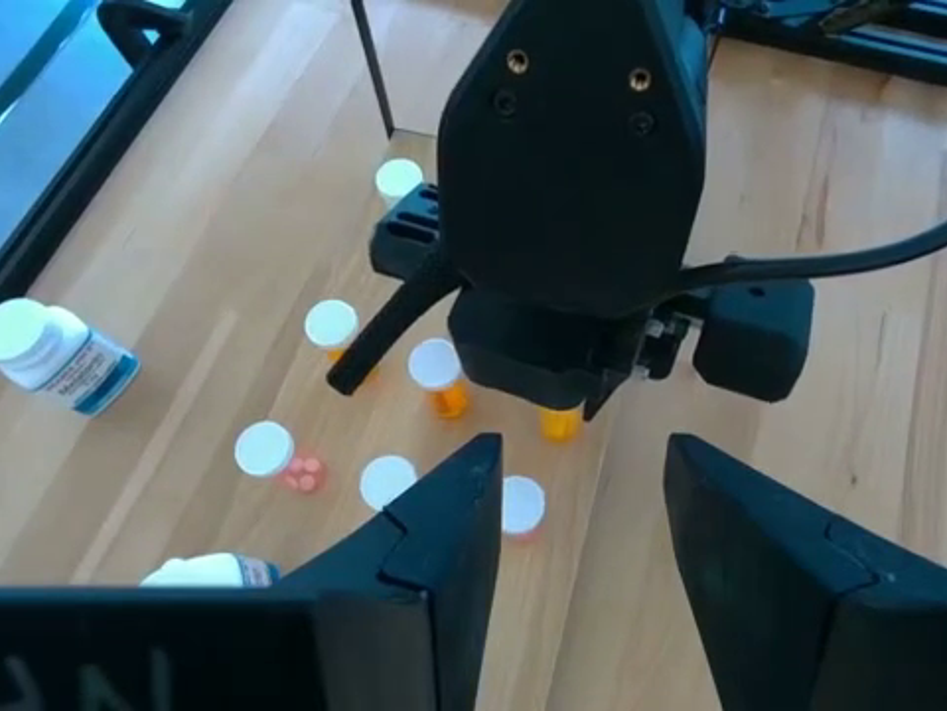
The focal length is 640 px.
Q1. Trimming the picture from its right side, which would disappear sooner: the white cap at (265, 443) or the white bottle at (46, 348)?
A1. the white cap

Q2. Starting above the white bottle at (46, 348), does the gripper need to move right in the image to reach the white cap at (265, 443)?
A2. yes

